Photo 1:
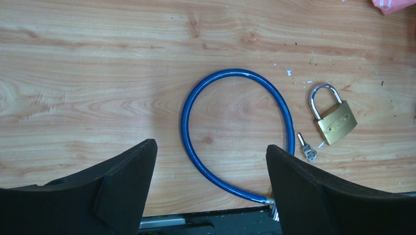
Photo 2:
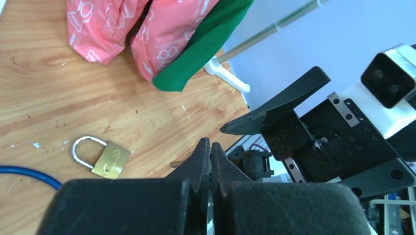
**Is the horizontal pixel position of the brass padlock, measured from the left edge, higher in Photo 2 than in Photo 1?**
no

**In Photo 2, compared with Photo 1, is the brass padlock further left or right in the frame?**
left

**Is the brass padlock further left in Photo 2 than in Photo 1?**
yes

